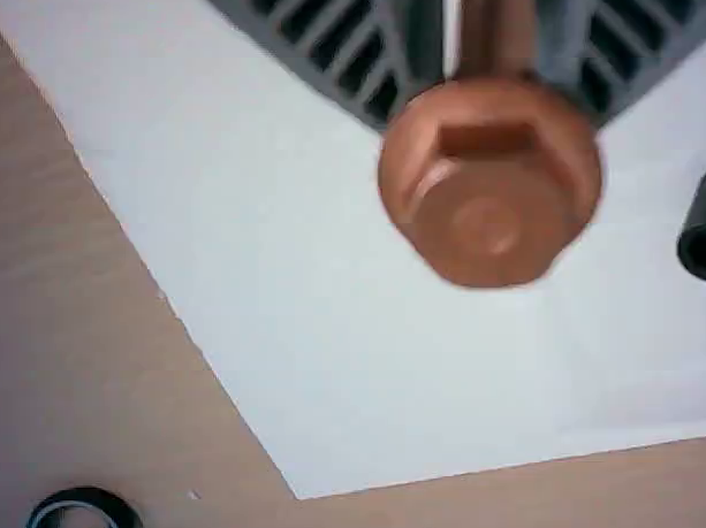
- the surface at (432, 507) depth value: 28 centimeters
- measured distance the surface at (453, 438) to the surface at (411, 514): 5 centimeters
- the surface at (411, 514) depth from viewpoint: 28 centimeters
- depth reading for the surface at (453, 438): 27 centimeters
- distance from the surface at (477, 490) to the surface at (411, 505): 3 centimeters
